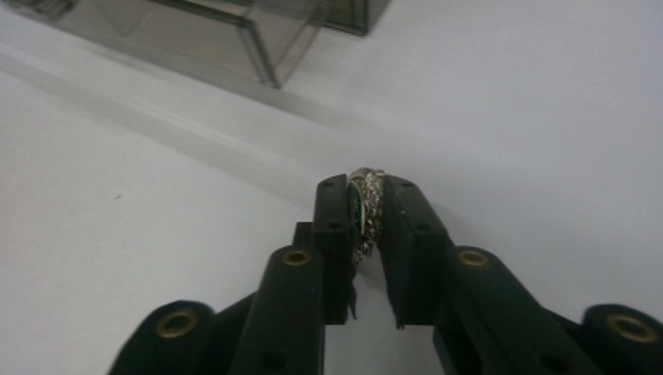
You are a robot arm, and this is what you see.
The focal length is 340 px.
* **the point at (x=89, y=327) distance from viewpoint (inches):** 4.9
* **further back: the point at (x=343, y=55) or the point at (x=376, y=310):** point at (x=343, y=55)
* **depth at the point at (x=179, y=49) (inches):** 5.3
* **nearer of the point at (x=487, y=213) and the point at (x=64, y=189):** point at (x=487, y=213)
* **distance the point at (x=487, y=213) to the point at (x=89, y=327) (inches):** 6.1
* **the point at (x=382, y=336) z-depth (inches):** 4.5
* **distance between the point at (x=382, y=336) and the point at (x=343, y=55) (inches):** 5.3
